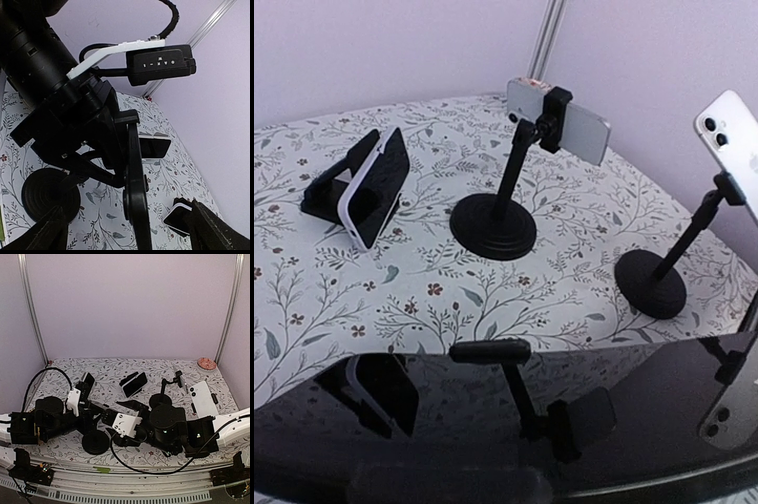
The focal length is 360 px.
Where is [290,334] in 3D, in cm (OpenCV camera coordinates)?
(-19.8, 7.8, 28.3)

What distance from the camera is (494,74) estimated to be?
78.7 cm

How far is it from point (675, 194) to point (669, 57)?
295mm

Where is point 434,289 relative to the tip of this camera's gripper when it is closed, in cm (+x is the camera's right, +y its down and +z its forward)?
(-6.8, -1.1, 27.4)

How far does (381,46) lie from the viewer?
1.816ft

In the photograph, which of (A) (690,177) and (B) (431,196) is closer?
(B) (431,196)

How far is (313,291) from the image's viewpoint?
1.057ft

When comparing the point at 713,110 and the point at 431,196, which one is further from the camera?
the point at 431,196

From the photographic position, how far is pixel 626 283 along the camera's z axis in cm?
44.3

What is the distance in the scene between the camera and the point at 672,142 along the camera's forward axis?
685 millimetres

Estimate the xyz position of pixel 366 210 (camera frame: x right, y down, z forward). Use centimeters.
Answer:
(-14.5, -4.3, 35.3)

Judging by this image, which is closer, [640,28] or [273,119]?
[273,119]

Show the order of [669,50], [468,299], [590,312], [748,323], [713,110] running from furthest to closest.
[669,50], [748,323], [590,312], [468,299], [713,110]

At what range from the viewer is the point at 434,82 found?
0.694 meters

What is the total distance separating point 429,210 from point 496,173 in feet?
0.481

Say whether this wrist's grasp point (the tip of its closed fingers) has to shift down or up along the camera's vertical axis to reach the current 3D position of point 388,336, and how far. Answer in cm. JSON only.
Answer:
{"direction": "down", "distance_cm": 2.9}

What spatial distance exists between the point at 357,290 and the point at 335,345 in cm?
6.7

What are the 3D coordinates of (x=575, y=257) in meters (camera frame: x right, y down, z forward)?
(0.092, 0.008, 0.464)

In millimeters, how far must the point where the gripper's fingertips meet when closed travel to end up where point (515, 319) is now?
278

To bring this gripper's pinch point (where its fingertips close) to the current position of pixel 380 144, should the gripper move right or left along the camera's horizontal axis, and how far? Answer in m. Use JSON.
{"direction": "left", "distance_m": 0.132}

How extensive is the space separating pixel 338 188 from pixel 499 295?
0.810ft

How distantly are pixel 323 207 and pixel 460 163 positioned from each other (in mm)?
230

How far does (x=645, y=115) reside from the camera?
0.708 m

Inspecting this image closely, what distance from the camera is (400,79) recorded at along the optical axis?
63.5 cm

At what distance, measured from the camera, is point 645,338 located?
39.9 cm

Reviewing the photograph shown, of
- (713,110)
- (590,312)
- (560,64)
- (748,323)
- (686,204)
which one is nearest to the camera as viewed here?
(713,110)

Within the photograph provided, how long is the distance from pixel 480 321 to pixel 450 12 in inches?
23.53
